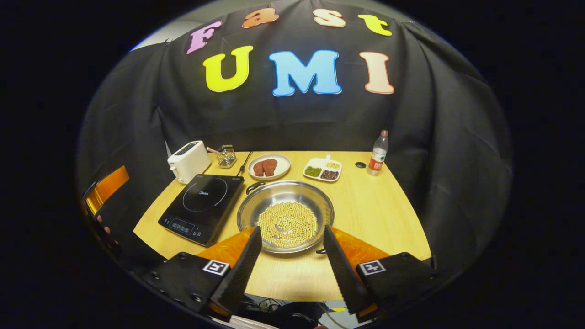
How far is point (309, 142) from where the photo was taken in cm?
80.1

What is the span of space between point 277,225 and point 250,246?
12.90 inches

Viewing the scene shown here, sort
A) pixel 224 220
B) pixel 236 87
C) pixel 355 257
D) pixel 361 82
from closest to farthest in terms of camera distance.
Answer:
1. pixel 355 257
2. pixel 224 220
3. pixel 361 82
4. pixel 236 87

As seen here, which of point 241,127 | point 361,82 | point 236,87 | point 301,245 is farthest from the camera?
point 241,127

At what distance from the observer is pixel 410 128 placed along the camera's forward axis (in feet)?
2.020

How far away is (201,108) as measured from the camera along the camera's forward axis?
70.4 cm

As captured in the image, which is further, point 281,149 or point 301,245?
point 281,149

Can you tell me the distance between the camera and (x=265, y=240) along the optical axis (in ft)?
1.173

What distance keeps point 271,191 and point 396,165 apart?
0.777m

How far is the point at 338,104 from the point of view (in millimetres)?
658

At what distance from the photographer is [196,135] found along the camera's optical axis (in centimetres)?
79.7

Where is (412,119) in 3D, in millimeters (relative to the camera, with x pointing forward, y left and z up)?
(587, -672, 314)

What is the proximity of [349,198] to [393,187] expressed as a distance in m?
0.220

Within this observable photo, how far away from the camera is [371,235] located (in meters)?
0.353

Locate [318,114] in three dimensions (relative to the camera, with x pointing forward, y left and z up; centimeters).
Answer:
(70.2, -13.0, 31.1)

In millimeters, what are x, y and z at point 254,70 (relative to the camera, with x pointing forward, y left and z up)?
(576, 197, 563)

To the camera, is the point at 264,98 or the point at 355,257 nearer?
the point at 355,257

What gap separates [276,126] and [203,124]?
1.595 ft

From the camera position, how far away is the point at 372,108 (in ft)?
2.084

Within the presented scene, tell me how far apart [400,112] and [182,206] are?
3.767 ft

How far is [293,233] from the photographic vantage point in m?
0.380

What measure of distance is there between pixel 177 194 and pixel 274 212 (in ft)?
1.690

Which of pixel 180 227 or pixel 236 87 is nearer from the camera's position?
pixel 180 227
